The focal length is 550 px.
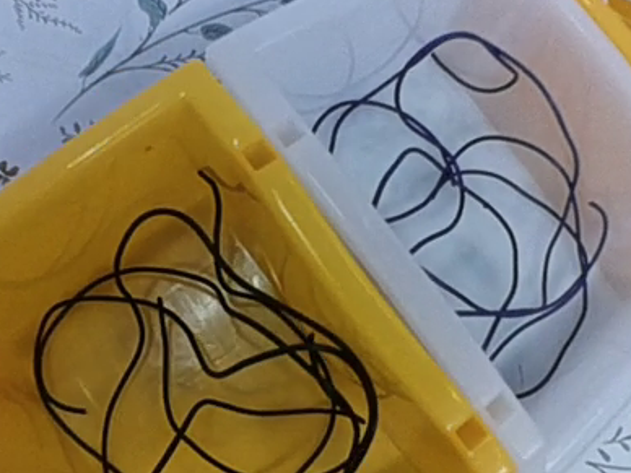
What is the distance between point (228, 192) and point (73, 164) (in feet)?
0.17

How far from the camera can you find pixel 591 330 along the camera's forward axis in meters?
0.22

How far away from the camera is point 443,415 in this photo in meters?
0.13

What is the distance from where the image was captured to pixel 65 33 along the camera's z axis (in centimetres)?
22.8

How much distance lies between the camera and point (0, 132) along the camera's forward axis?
21.3cm

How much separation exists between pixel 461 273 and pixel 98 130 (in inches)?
5.81

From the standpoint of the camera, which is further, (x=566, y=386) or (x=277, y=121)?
(x=566, y=386)

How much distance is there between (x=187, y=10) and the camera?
0.24 metres

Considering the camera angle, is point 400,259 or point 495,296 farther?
point 495,296

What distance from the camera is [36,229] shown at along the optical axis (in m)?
0.14

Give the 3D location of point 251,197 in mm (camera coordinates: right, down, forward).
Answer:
(-17, -11, 150)

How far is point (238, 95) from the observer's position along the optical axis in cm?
14.4

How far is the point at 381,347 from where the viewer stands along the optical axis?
131 mm

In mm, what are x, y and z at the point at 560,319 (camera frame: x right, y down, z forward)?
(104, 34, 217)

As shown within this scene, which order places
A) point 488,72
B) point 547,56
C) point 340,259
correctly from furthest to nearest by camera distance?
point 488,72
point 547,56
point 340,259

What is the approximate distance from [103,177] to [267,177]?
4.7 centimetres

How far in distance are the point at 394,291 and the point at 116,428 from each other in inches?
4.76

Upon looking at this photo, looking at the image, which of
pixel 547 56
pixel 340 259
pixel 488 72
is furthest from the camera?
pixel 488 72

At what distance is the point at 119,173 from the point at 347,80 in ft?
0.31

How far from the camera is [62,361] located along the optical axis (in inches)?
7.50

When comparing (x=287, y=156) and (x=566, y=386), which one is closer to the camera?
(x=287, y=156)

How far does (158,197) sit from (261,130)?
56 millimetres

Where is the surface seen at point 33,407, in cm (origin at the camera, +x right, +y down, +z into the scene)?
(-10.3, 6.0, 17.8)
